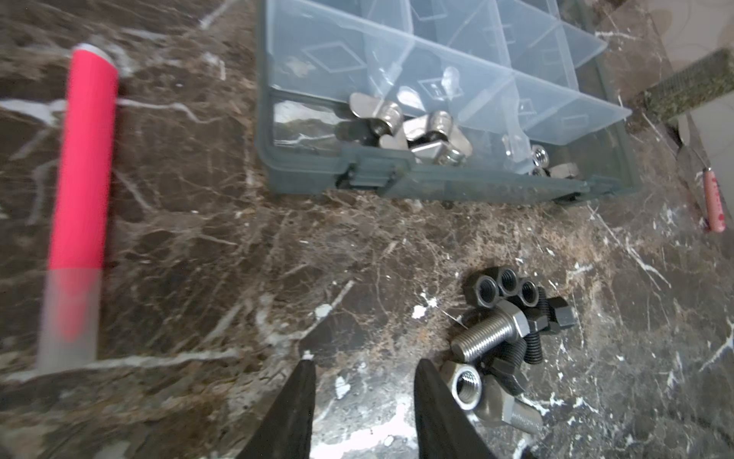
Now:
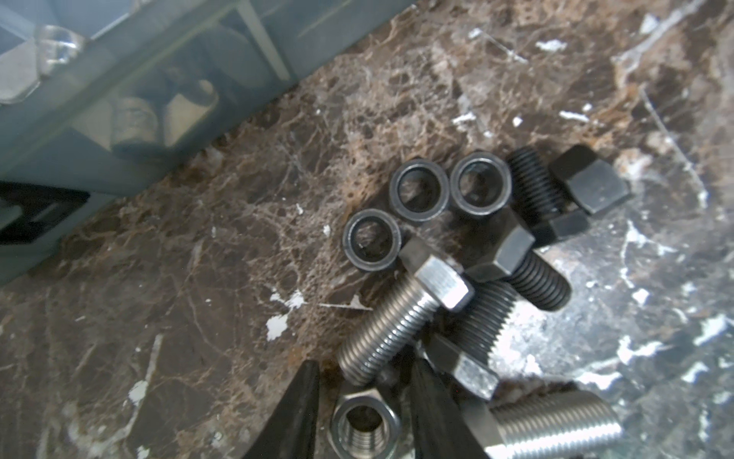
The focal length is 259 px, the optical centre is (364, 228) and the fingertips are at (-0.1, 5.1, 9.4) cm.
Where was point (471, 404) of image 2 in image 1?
[512, 393]
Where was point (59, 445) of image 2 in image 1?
[244, 322]
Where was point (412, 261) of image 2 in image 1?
[505, 310]
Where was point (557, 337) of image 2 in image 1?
[531, 380]
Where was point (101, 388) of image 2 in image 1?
[298, 295]
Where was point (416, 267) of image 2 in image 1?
[511, 313]
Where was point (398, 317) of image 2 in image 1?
[493, 334]
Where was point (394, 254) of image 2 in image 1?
[494, 303]
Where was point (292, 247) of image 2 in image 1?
[439, 273]
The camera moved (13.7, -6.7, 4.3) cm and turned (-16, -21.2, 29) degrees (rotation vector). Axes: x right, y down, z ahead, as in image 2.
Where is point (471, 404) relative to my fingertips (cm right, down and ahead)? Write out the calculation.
Same point in image 1: (512, 393)
Lens distortion: small
Corrected for the turn = (512, 393) rotated by (16, 21.2, -29) degrees = (723, 211)
Parallax in x = 723 - 471 = 252 px
Pixels from centre = 723 - 364 = 359 px
Depth = (focal length * move right - pixels from centre * move ahead) / parallax = (259 * 13.7 - 359 * 4.3) / 252 = (3548.3 - 1543.7) / 252 = 2004.6 / 252 = 8.0 cm
Right of the camera ~ 3.3 cm
Down from the camera ~ 5.1 cm
Offset = (right, down, depth) - fingertips = (3.3, 5.1, 8.0) - (-0.1, 5.1, 9.4) = (3.4, 0.0, -1.4) cm
Would the fingertips close on that exact spot? maybe
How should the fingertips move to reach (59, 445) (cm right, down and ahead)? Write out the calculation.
Same point in image 1: (244, 322)
Lens distortion: small
Corrected for the turn = (244, 322) rotated by (16, 21.2, -29) degrees = (383, 262)
Parallax in x = 383 - 59 = 324 px
Pixels from centre = 383 - 364 = 19 px
Depth = (focal length * move right - pixels from centre * move ahead) / parallax = (259 * 13.7 - 19 * 4.3) / 324 = (3548.3 - 81.7) / 324 = 3466.6 / 324 = 10.7 cm
Right of the camera ~ -12.7 cm
Down from the camera ~ 8.4 cm
Offset = (right, down, depth) - fingertips = (-12.7, 8.4, 10.7) - (-0.1, 5.1, 9.4) = (-12.6, 3.3, 1.3) cm
Would the fingertips close on that exact spot? no
